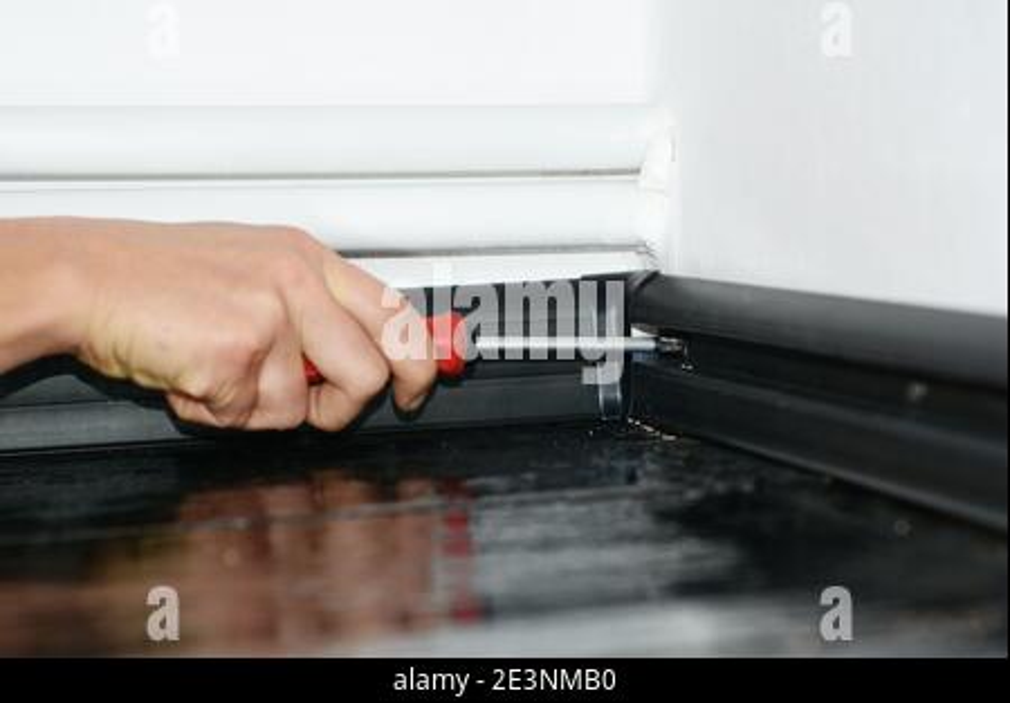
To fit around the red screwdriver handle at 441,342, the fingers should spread 2.6 centimeters.
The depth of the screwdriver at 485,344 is 88.1 centimeters.
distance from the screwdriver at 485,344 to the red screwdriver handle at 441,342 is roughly 3.5 centimeters
